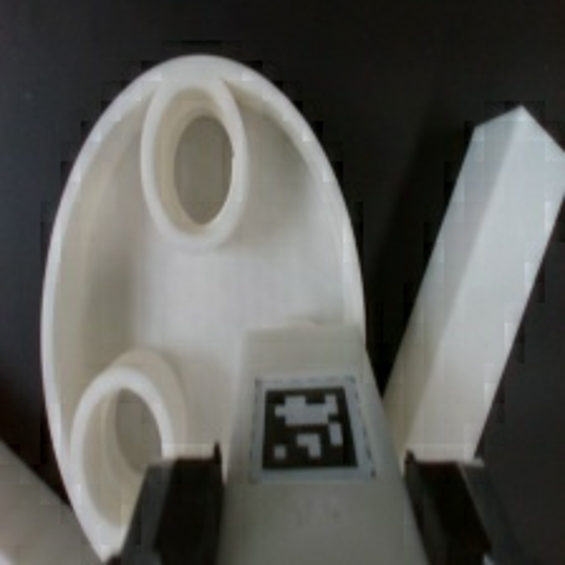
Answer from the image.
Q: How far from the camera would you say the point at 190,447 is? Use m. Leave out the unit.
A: 0.148
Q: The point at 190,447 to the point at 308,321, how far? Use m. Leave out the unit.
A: 0.051
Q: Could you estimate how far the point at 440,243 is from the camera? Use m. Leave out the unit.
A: 0.150
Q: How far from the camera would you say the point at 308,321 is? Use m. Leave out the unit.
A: 0.147
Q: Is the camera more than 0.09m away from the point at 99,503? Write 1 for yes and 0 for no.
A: 1
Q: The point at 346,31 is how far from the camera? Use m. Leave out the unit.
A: 0.152
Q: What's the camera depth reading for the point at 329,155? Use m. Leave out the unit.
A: 0.153
